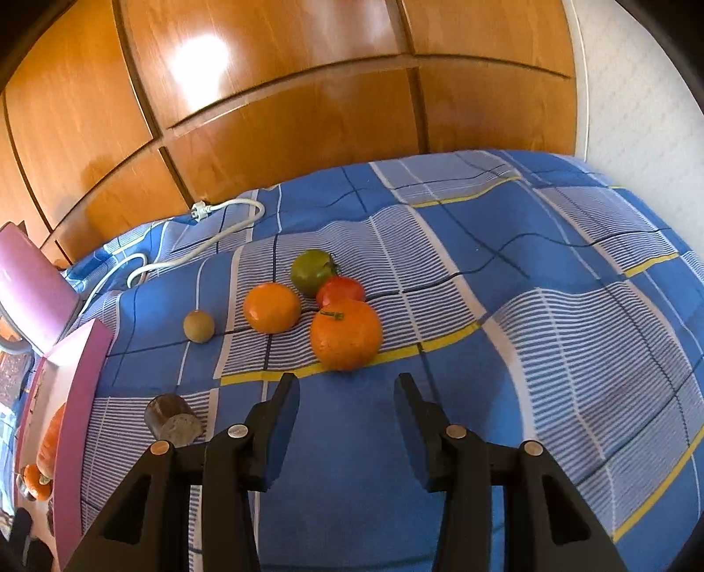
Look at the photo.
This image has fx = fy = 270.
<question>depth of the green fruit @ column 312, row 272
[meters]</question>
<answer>Looks like 0.182 m.</answer>
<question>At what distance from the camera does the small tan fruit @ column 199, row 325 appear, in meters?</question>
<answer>Maybe 0.183 m.</answer>
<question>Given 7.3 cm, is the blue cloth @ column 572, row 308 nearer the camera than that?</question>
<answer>no</answer>
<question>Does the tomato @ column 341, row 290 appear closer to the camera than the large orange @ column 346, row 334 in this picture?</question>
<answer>no</answer>
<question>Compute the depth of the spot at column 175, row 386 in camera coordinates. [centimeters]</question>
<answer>I'd estimate 16.5 cm.</answer>
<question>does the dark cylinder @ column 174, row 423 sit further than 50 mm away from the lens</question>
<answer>yes</answer>
